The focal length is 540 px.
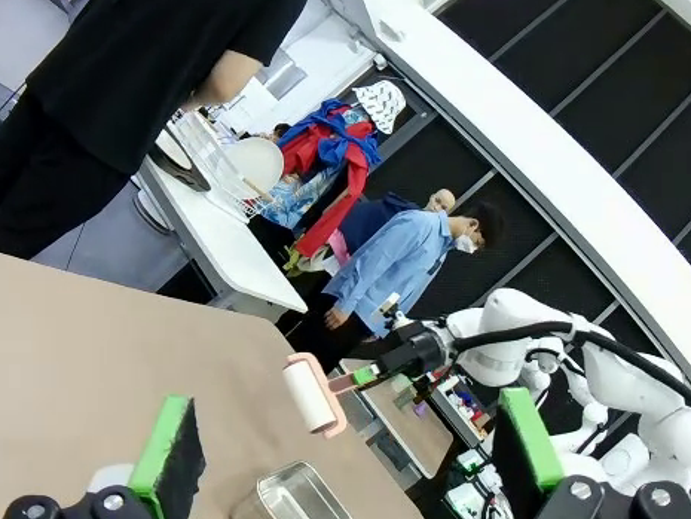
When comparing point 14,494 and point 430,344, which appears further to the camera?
point 430,344

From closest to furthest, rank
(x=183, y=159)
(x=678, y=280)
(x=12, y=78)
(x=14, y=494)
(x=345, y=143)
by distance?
1. (x=14, y=494)
2. (x=183, y=159)
3. (x=345, y=143)
4. (x=12, y=78)
5. (x=678, y=280)

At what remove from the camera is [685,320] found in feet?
11.732

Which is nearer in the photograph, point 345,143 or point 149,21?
point 149,21

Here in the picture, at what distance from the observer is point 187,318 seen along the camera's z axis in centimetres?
87.2

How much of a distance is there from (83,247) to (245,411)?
83.38 inches

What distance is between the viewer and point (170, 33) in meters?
1.041

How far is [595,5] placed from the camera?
13.574ft

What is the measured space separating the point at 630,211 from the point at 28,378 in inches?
167.83

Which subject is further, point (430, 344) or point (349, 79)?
point (349, 79)

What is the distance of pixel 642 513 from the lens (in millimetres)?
86

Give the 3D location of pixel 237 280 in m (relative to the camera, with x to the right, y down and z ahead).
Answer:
(-0.271, 0.052, 1.334)

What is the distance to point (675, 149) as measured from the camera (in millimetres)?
3802

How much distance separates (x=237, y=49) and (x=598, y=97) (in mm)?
3856

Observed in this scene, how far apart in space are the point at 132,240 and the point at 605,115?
146.50 inches

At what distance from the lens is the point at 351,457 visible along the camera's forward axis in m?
1.031

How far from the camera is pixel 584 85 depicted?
4.074 metres

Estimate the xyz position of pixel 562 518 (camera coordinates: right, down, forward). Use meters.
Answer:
(0.041, 0.049, 0.088)

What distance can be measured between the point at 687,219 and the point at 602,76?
4.548 feet

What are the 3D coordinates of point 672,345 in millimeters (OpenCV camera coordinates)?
(2515, 667, 3603)

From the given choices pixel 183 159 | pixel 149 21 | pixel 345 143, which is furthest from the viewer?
pixel 345 143

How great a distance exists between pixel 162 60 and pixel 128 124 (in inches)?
6.25

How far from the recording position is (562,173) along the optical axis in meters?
4.036
